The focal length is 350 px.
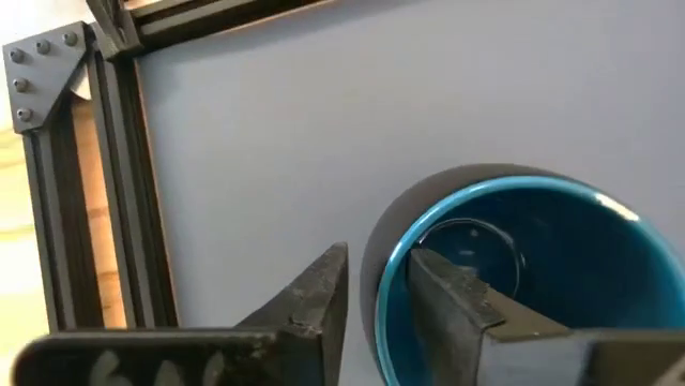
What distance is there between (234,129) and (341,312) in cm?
17.5

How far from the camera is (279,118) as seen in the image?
0.223 meters

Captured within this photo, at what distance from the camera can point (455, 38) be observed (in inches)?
8.27

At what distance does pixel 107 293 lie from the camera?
0.232m

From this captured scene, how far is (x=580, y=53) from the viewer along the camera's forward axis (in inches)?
7.82

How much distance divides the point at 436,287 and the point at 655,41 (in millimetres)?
220

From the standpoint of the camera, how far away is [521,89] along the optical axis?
0.202 meters

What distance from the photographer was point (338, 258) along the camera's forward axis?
3.55 inches

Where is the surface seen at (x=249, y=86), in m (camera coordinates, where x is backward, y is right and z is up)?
(-0.228, -0.063, 0.072)

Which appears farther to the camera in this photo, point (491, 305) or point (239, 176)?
point (239, 176)

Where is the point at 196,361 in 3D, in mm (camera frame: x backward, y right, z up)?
(-36, -15, -17)

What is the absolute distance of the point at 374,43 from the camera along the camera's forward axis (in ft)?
0.713

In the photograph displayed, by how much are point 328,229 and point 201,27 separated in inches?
6.22

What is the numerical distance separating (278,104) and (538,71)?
0.159m

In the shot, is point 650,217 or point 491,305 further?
point 650,217

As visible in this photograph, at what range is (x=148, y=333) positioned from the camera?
0.035m

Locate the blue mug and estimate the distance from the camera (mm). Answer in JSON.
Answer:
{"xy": [514, 267], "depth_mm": 169}
